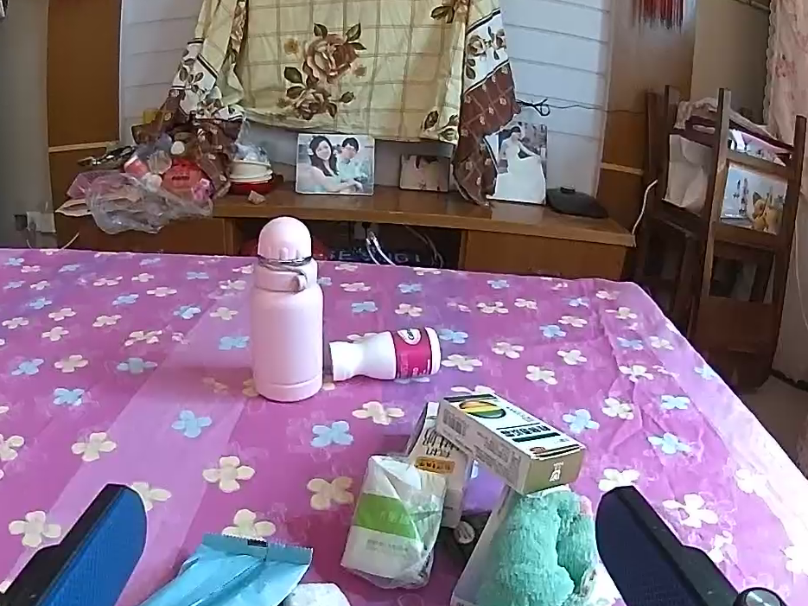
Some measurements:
Using the green-white packet as the anchor, which vertical direction in the image is the small white-pink bottle? Answer up or down. Up
What horizontal direction, left or right, takes the pink flask to the green towel at column 533, row 575 in this picture? Right
Should the small white-pink bottle go down or up in the frame in order to reach the green towel at column 533, row 575? Down
Going by the photo, to move the blue wrapper to where the small white-pink bottle is, would you go right or left? Right
Is the green-white packet thinner than 12 cm in width? Yep
which way does the blue wrapper need to move to get to the small carton at column 507, row 441? left or right? Right
